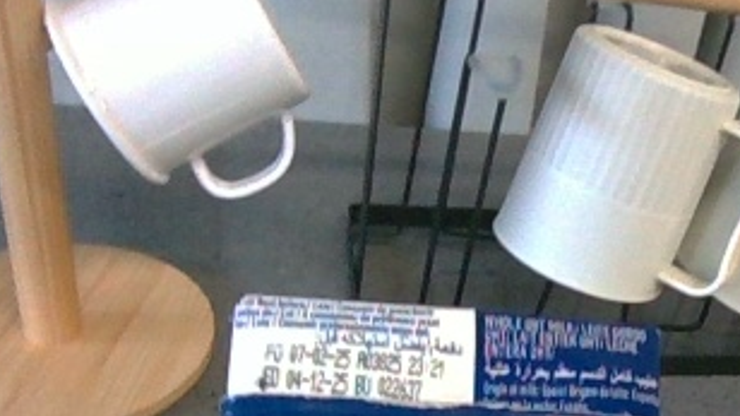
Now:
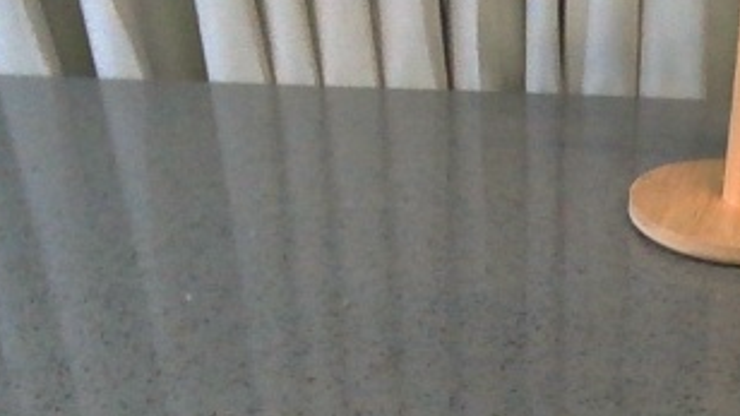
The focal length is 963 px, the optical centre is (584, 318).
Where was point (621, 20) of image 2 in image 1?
out of view
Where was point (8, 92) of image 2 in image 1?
out of view
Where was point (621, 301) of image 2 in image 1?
out of view
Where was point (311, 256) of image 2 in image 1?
out of view
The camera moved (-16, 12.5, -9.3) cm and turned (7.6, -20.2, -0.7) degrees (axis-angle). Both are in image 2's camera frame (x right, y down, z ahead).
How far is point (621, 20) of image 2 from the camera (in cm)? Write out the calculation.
In image 1: out of view, so can't triangulate
Depth by eye ~ 71.0 cm
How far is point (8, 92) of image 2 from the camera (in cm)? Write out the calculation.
In image 1: out of view, so can't triangulate
Depth by eye ~ 71.4 cm
